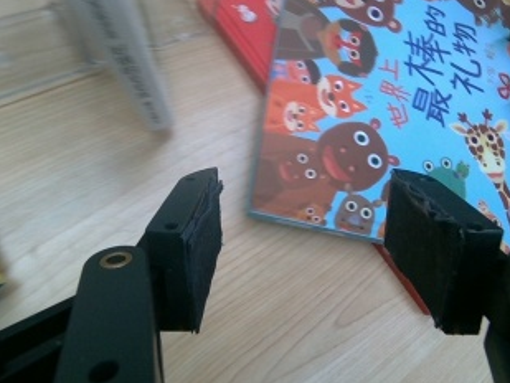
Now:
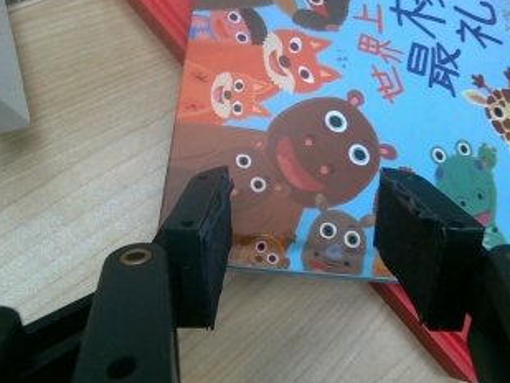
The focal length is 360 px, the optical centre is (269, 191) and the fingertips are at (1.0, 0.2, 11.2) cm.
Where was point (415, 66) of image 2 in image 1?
[418, 105]
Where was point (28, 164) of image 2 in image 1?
[167, 150]
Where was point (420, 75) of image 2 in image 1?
[421, 111]
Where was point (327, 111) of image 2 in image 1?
[356, 131]
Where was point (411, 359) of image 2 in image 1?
[398, 299]
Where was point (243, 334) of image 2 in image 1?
[290, 268]
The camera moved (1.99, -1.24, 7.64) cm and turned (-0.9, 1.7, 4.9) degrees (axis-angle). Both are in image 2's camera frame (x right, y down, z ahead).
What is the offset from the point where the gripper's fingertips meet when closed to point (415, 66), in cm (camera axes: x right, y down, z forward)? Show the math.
In image 1: (418, 105)
Lens distortion: small
Without the rotation = (418, 105) rotated by (0.9, -1.7, -4.9) degrees = (398, 88)
Disparity in y = 88 - 66 = 22 px
Pixels from centre = 88 - 191 = -103 px
Depth = (focal length × move down - pixels from centre × move ahead) / disparity = (360 × (-1.24) - (-103) × 7.64) / 22 = (-446.4 - (-786.92)) / 22 = 340.52 / 22 = 15.5 cm
Right of the camera = (x - centre x) × depth / focal length = (415 - 269) × 15.5 / 360 = 6.3 cm
Down from the camera = (y - centre y) × depth / focal length = (66 - 191) × 15.5 / 360 = -5.4 cm
Offset = (right, down, depth) - fingertips = (6.3, -5.4, 15.5) - (1.0, 0.2, 11.2) = (5.3, -5.6, 4.3) cm
Between the fingers? no
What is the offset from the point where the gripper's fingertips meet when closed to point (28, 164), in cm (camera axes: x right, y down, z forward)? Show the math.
In image 1: (167, 150)
Lens distortion: small
Without the rotation = (167, 150) rotated by (0.9, -1.7, -4.9) degrees = (152, 153)
Disparity in x = 152 - 28 = 124 px
Pixels from centre = 152 - 269 = -117 px
Depth = (focal length × move right - pixels from centre × move ahead) / disparity = (360 × 1.99 - (-117) × 7.64) / 124 = (716.4 - (-893.88)) / 124 = 1610.28 / 124 = 13.0 cm
Right of the camera = (x - centre x) × depth / focal length = (28 - 269) × 13.0 / 360 = -8.7 cm
Down from the camera = (y - centre y) × depth / focal length = (164 - 191) × 13.0 / 360 = -1.0 cm
Offset = (right, down, depth) - fingertips = (-8.7, -1.0, 13.0) - (1.0, 0.2, 11.2) = (-9.7, -1.2, 1.8) cm
Between the fingers? no
